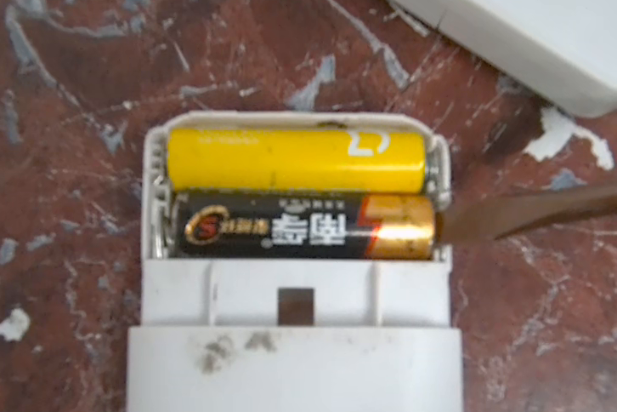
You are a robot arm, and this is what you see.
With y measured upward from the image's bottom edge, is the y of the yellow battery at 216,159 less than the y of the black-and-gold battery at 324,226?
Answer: no
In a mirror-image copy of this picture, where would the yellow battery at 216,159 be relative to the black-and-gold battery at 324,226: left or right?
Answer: right
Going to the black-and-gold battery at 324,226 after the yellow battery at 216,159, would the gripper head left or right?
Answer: right
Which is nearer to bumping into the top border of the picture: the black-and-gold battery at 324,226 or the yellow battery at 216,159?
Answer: the yellow battery
